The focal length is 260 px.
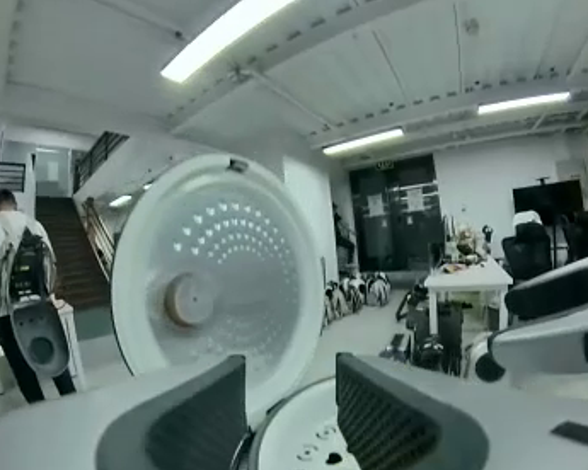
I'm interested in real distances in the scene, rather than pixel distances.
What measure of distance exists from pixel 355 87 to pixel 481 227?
9.962 feet

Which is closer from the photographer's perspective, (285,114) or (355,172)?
(285,114)

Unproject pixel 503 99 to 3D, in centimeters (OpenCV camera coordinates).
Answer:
(265.1, -169.7, 247.8)

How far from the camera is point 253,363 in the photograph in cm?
24.9

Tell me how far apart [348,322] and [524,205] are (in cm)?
339.9

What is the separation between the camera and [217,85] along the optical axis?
238.2 centimetres

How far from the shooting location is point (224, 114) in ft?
10.037

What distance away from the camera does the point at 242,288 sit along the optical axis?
25.6 cm

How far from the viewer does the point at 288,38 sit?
1.859m

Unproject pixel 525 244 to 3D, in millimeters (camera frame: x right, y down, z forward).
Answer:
(1934, 84, 1722)

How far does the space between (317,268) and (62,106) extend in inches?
125.64

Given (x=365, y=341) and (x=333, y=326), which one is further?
(x=333, y=326)

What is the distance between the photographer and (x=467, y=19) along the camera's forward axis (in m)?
1.547

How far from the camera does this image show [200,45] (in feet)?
4.461

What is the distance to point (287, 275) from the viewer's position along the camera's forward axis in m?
0.317

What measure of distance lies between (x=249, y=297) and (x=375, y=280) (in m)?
4.023

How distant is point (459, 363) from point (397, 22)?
2687 mm

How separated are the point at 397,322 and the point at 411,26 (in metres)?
3.190

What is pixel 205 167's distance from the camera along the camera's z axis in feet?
0.730

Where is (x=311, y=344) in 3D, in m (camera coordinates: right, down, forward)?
(0.022, 0.142, 0.315)

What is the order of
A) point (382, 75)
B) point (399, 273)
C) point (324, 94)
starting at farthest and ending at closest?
point (399, 273) > point (324, 94) > point (382, 75)

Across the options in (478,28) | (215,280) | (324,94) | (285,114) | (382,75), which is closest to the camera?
(215,280)

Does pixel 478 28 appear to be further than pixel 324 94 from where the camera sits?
No
